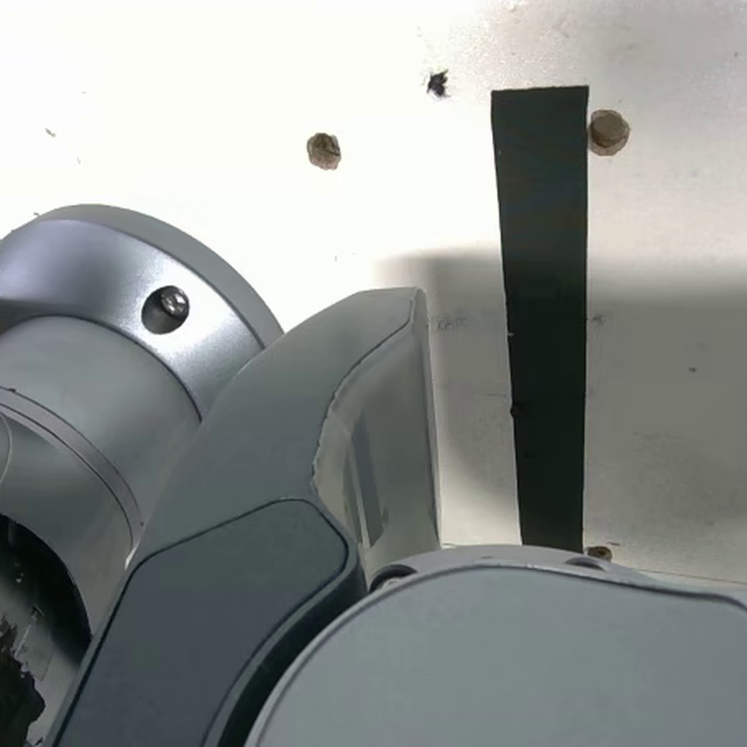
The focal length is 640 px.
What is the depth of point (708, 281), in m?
0.15
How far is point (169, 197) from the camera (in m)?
0.17
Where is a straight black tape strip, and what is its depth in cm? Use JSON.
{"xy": [537, 123], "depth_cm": 13.6}
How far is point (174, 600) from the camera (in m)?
0.07
